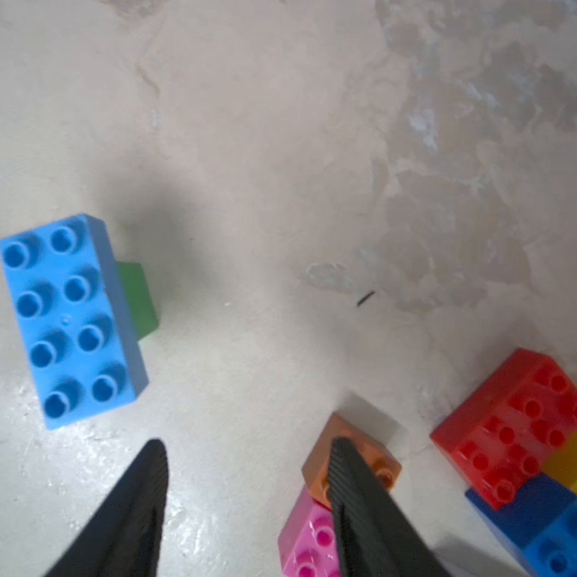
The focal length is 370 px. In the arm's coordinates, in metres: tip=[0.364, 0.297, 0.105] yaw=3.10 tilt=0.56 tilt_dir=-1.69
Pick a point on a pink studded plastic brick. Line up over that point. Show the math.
Pink studded plastic brick: pixel (306, 539)
Where the gripper would land: (241, 382)
Offset right in the image ≈ 0.030 m
Offset up in the image ≈ -0.061 m
Image right, in the arm's axes = (cos(yaw), sin(yaw)) = (cos(3.10), sin(3.10)) = (-0.999, 0.042)
Image up, in the arm's axes = (-sin(yaw), cos(yaw)) = (-0.042, -0.999)
Move = offset right * image right + offset up * image up = 0.030 * (-0.999, 0.042) + (-0.061) * (-0.042, -0.999) = (-0.027, 0.062) m
Goal = tip + move = (0.364, 0.297) + (-0.027, 0.062) = (0.337, 0.359) m
Distance to move = sqrt((-0.027)^2 + 0.062^2) = 0.068 m
Lined up to begin with (within 0.02 m)? 0.068 >= 0.02, so no
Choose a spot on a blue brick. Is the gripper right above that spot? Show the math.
Blue brick: pixel (546, 527)
Where the gripper would land: (241, 382)
Offset right in the image ≈ 0.124 m
Offset up in the image ≈ -0.046 m
Image right, in the arm's axes = (cos(yaw), sin(yaw)) = (cos(3.10), sin(3.10)) = (-0.999, 0.042)
Image up, in the arm's axes = (-sin(yaw), cos(yaw)) = (-0.042, -0.999)
Move = offset right * image right + offset up * image up = 0.124 * (-0.999, 0.042) + (-0.046) * (-0.042, -0.999) = (-0.122, 0.051) m
Goal = tip + move = (0.364, 0.297) + (-0.122, 0.051) = (0.242, 0.348) m
Distance to move = sqrt((-0.122)^2 + 0.051^2) = 0.132 m
Lined up (within 0.02 m)? 0.132 >= 0.02, so no
